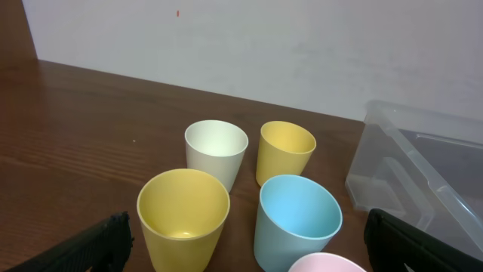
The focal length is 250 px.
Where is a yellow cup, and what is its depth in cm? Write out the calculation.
Pixel: (279, 158)
Edge pixels: (258, 152), (309, 157)
Apparent size = √((309 − 258)² + (157 − 152)²) = 51 px
Actual size ≈ 6.6 cm
Depth = focal length × actual size ÷ apparent size = 250 × 6.6 ÷ 51 = 32.4 cm
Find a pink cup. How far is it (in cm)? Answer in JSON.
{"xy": [315, 260], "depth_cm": 20.0}
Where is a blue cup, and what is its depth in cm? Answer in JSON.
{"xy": [299, 216], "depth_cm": 27.2}
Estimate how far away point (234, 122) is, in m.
0.500
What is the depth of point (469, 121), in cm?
35.6
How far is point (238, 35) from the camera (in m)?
0.522
